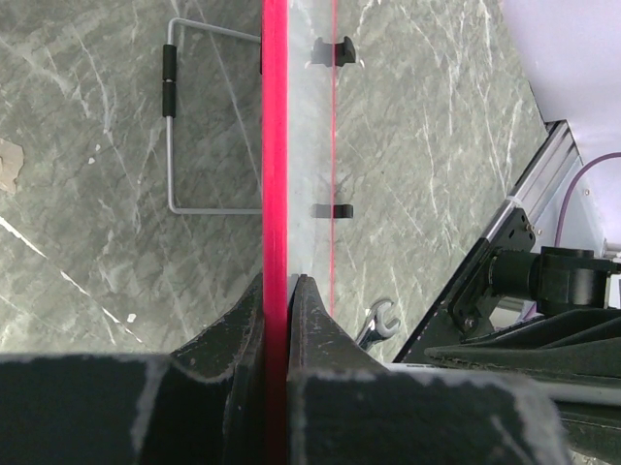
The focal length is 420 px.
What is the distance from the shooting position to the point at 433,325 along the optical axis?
20.34 inches

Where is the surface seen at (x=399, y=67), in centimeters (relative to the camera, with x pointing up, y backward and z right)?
(18.3, -46.5, 9.8)

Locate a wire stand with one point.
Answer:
[170,138]

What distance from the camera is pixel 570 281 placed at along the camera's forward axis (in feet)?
1.507

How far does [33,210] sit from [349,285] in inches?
11.42

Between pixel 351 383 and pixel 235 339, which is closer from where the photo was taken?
pixel 351 383

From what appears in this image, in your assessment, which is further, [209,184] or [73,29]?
[209,184]

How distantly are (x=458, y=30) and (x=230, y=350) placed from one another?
0.551 metres

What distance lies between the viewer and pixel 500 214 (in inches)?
23.11

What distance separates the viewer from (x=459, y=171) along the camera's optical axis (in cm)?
53.3

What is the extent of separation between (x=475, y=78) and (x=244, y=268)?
15.59 inches

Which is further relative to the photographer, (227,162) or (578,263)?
(578,263)

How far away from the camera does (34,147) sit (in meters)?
0.279

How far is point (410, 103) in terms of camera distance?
47.9 cm

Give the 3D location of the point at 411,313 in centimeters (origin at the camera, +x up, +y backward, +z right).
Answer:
(-9.6, -49.7, 12.0)

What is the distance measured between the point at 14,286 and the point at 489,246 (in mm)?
530

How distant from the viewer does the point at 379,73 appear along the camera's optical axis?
0.450 m

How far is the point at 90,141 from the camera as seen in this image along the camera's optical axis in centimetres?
29.8
